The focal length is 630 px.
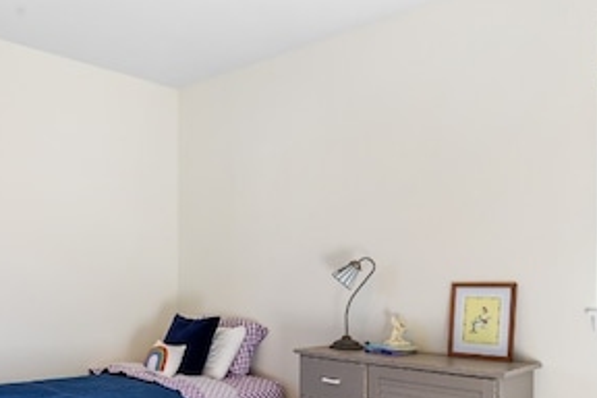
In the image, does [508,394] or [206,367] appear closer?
[508,394]

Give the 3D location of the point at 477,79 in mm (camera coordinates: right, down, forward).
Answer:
(850, -563, 3310)

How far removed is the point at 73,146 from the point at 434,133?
89.1 inches

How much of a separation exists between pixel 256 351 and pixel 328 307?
2.08ft

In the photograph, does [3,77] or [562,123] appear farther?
[3,77]

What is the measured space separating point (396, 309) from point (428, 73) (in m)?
1.25

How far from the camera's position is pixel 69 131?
4044 millimetres

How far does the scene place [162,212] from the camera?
4618mm

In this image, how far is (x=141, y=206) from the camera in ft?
14.7

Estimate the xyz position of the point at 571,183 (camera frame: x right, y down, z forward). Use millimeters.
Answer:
(1171, -50, 2979)

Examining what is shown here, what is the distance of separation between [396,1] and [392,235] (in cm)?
121

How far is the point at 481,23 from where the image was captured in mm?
3329

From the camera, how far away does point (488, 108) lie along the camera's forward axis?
326cm

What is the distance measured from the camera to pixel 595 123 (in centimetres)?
295

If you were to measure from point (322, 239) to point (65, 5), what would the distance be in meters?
1.93

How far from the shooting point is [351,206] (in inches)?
146

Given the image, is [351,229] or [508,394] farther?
[351,229]

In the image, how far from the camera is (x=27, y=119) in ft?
12.5

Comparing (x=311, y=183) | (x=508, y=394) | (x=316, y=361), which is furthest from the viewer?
(x=311, y=183)

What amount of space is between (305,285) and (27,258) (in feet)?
5.70

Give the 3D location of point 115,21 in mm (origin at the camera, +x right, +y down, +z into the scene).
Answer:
(-1035, -981, 3525)

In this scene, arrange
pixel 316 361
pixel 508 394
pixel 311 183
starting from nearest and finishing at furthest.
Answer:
pixel 508 394, pixel 316 361, pixel 311 183

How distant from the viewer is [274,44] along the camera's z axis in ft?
13.1
